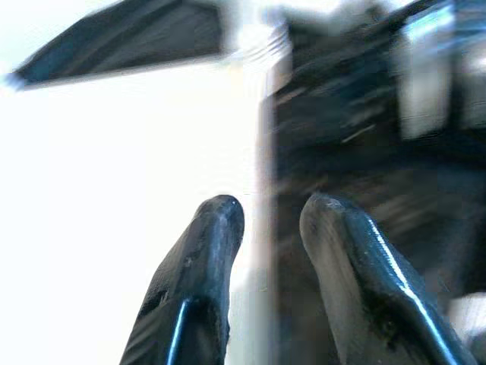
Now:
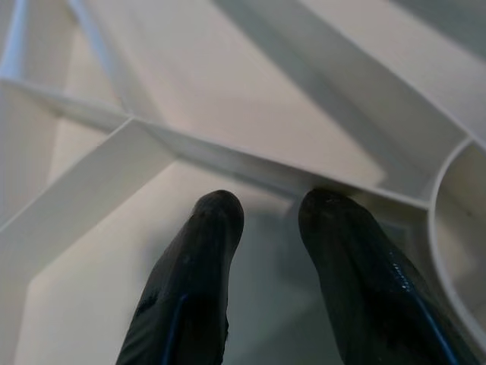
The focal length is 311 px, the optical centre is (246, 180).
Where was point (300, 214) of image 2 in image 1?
on the gripper
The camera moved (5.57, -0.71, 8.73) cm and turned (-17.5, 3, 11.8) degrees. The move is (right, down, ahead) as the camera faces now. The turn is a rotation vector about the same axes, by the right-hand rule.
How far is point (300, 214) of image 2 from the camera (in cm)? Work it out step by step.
Same point in image 1: it moves with the camera, so can't triangulate
Depth by eye ≈ 9.3 cm
